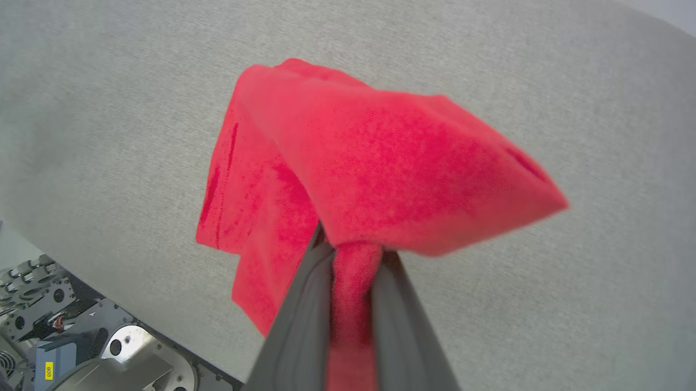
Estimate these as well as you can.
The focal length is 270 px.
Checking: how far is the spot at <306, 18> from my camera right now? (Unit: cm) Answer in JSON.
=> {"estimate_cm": 26.6}
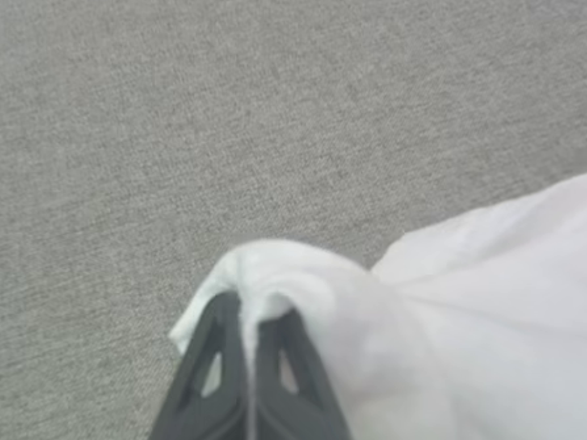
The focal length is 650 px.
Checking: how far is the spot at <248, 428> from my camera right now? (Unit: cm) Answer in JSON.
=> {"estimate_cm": 8.3}
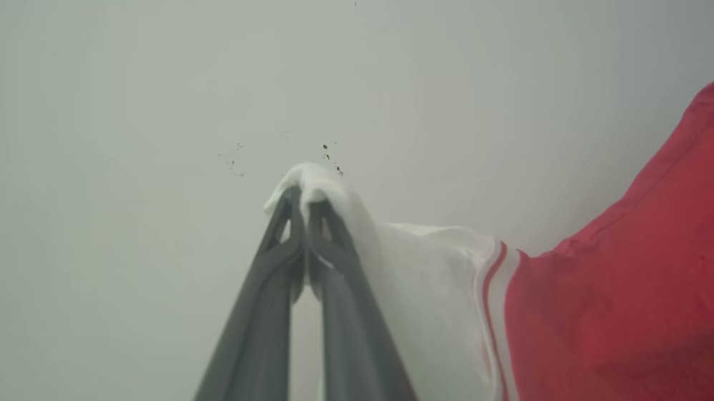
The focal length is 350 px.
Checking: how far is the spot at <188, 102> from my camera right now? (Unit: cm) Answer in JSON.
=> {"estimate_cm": 32.3}
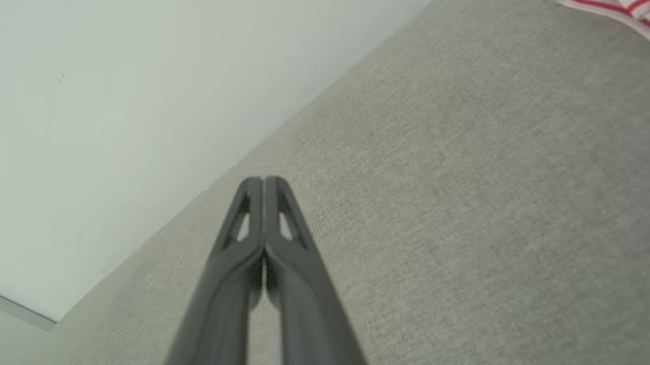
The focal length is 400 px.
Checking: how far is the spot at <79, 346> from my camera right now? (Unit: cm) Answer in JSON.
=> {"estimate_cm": 47.6}
